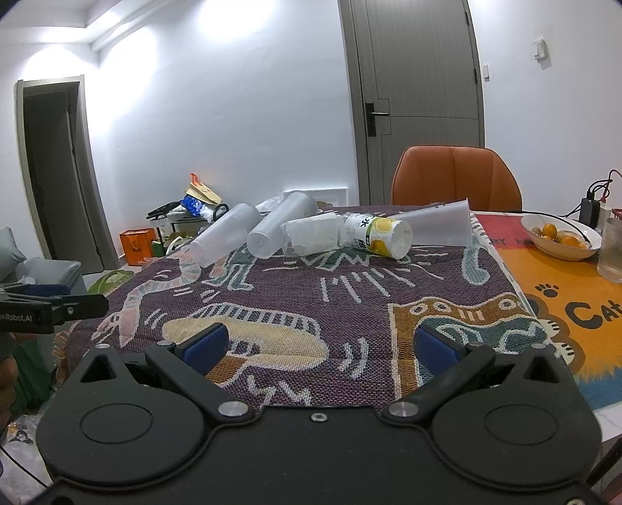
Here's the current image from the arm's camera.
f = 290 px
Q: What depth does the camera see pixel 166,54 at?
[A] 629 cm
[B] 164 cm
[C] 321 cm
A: B
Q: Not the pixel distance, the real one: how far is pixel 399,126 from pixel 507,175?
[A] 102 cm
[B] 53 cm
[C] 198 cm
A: A
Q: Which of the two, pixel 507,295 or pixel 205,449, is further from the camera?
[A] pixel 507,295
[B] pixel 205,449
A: A
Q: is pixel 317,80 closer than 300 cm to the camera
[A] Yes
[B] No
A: A
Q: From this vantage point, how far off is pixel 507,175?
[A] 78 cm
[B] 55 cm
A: A
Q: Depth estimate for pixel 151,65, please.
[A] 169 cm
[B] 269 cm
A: A
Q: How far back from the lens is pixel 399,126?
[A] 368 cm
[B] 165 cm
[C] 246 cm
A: B
